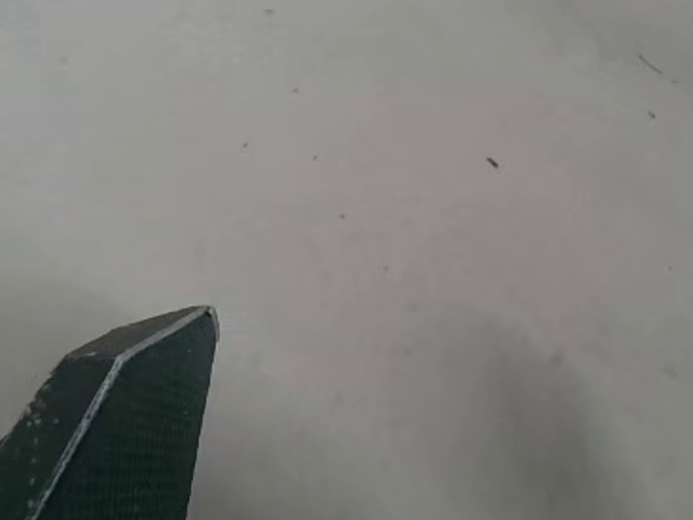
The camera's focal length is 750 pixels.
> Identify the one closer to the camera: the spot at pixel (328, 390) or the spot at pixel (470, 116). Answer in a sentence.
For the spot at pixel (328, 390) versus the spot at pixel (470, 116), closer to the camera is the spot at pixel (328, 390).
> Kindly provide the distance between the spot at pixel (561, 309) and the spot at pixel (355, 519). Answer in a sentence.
The actual distance between the spot at pixel (561, 309) and the spot at pixel (355, 519) is close to 2.4 in.
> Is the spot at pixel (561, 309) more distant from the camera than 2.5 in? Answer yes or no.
yes
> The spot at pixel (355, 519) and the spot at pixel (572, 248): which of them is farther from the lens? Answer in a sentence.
Of the spot at pixel (355, 519) and the spot at pixel (572, 248), the more distant from the viewpoint is the spot at pixel (572, 248).
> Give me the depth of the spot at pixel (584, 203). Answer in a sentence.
From where the picture was taken, the spot at pixel (584, 203) is about 6.7 in away.
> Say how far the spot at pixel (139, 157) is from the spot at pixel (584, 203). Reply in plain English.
Straight-line distance, the spot at pixel (139, 157) to the spot at pixel (584, 203): 3.9 in.
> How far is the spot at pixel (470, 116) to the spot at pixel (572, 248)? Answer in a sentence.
The vector from the spot at pixel (470, 116) to the spot at pixel (572, 248) has a length of 1.8 in.
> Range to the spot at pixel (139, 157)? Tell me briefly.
The spot at pixel (139, 157) sits 6.5 in from the camera.
